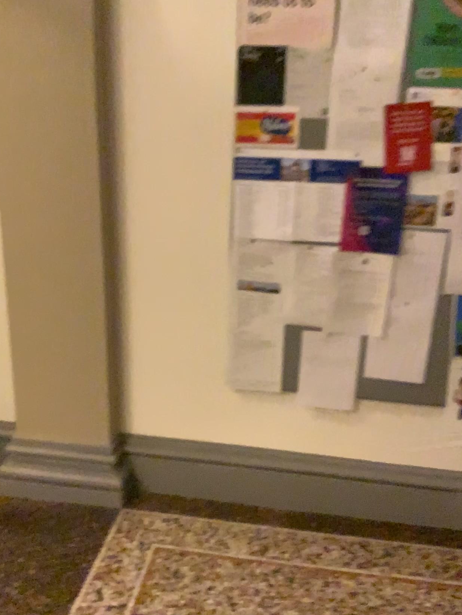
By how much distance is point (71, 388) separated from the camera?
229 centimetres

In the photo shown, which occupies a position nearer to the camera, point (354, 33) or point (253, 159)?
point (354, 33)

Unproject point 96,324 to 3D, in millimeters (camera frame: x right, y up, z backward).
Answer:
(-487, -61, -2192)

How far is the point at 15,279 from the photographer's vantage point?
7.33 ft

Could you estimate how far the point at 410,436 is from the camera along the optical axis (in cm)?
225

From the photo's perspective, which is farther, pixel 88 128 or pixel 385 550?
pixel 385 550

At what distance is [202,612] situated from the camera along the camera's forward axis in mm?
1845

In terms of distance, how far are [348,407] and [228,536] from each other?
0.64 m

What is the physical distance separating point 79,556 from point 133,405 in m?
0.58

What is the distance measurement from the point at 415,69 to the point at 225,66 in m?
0.59

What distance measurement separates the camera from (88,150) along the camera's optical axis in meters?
2.01

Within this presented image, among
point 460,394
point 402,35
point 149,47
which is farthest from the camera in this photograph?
point 460,394

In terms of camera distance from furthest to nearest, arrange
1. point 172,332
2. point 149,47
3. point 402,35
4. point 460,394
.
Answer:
point 172,332 → point 460,394 → point 149,47 → point 402,35

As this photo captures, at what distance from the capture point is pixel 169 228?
2149 mm

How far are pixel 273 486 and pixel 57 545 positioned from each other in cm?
82

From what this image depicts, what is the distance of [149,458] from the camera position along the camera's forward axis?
240cm

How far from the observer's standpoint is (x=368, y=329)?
2.10 meters

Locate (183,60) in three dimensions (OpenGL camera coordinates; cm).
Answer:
(-15, 80, -197)

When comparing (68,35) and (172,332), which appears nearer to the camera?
(68,35)

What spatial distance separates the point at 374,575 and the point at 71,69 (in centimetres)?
193

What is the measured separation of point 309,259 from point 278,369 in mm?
427

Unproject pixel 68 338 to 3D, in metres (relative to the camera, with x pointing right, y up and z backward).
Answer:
(-0.60, -0.11, -2.23)

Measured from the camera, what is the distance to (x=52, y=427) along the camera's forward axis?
7.72ft
